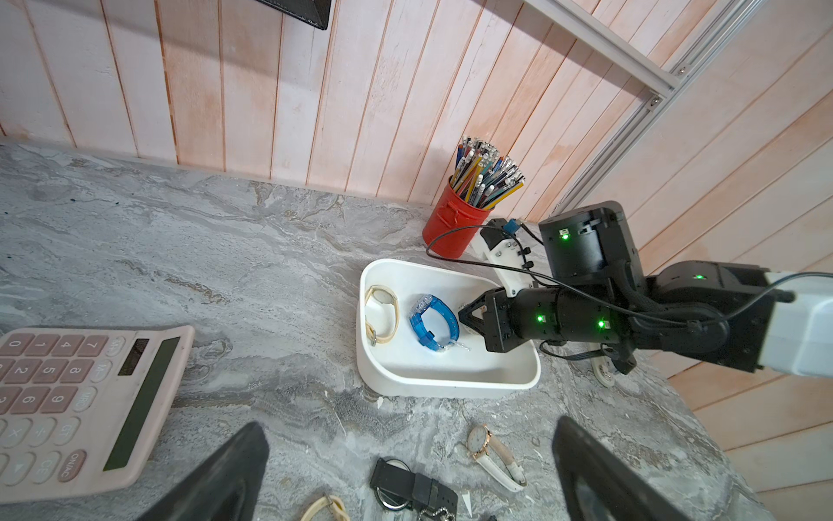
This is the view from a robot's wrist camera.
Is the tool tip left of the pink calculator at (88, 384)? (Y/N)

N

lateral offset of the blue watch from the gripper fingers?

3 cm right

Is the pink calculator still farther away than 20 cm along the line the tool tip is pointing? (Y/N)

N

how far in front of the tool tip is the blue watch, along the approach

29 cm

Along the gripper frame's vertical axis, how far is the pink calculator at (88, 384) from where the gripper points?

10 cm down

